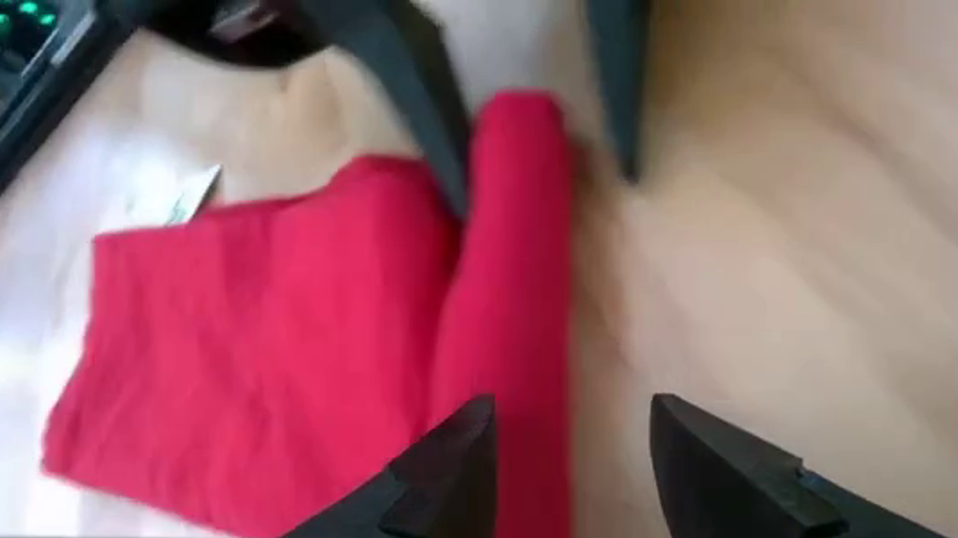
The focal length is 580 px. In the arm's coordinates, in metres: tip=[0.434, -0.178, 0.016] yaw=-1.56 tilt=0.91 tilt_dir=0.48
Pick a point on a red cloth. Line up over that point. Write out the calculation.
Red cloth: at (299, 331)
Spot straight below the gripper: (640, 458)
Offset right in the image ≈ -0.115 m
Offset up in the image ≈ 0.054 m
Image right, in the arm's axes = (cos(yaw), sin(yaw)) = (cos(-1.56), sin(-1.56)) = (0.011, -1.000)
Image up, in the arm's axes = (-sin(yaw), cos(yaw)) = (1.000, 0.011)
Move = offset right × image right + offset up × image up = -0.115 × (0.011, -1.000) + 0.054 × (1.000, 0.011) = (0.053, 0.116) m
Target = tip + move = (0.434, -0.178) + (0.053, 0.116) = (0.487, -0.062) m
Length of the move = √(0.053² + 0.116²) = 0.128 m
Lined up to begin with (within 0.02 m)? 0.128 ≥ 0.02, so no
